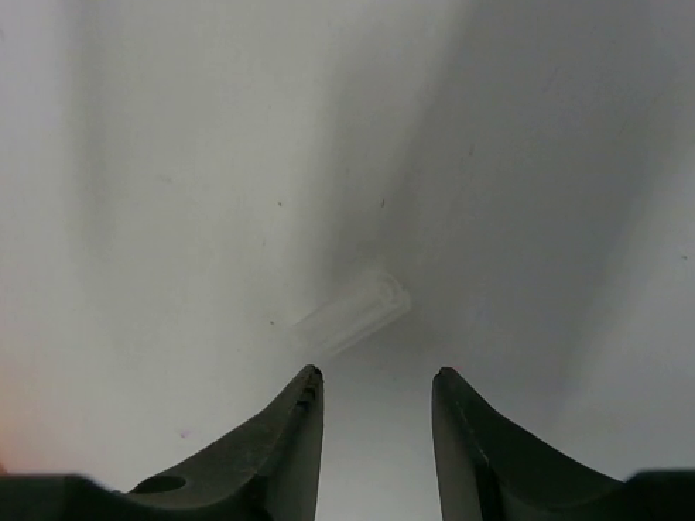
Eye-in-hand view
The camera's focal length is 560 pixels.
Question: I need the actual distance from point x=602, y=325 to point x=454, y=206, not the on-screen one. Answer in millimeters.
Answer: 52

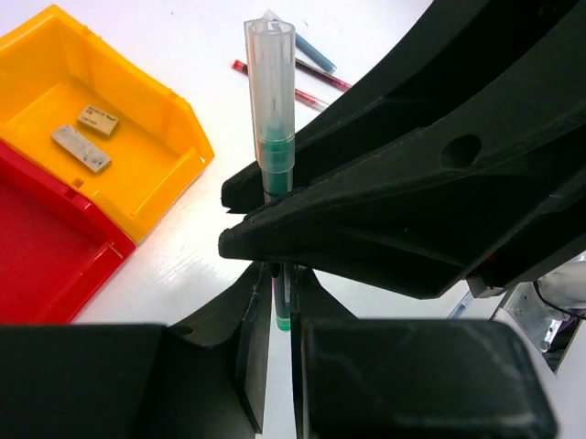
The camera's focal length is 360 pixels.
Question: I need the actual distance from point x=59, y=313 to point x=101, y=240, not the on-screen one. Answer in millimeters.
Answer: 66

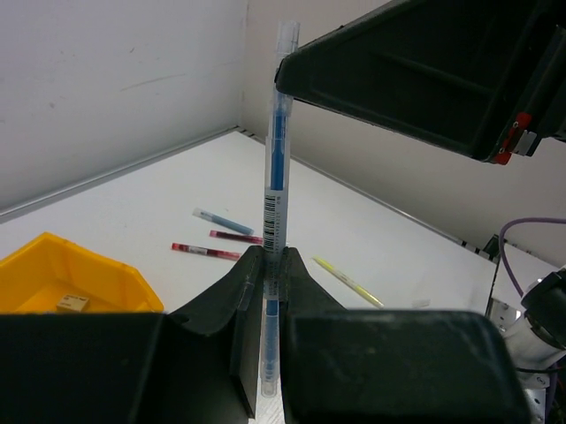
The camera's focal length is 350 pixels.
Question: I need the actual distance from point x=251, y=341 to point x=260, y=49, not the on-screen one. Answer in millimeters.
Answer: 905

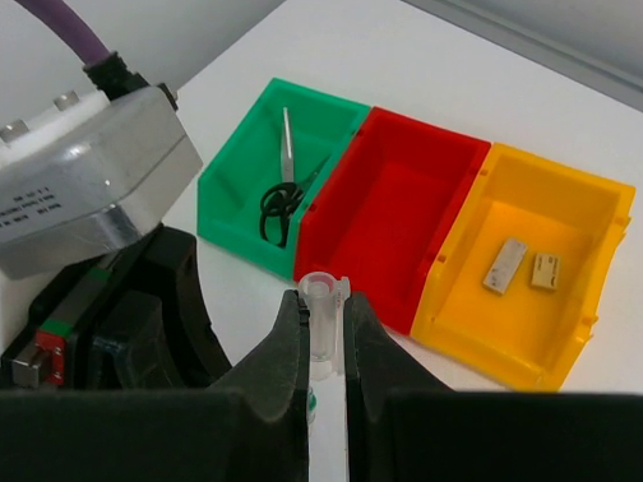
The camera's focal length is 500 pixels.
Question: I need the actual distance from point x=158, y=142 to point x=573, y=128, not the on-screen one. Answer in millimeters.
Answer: 504

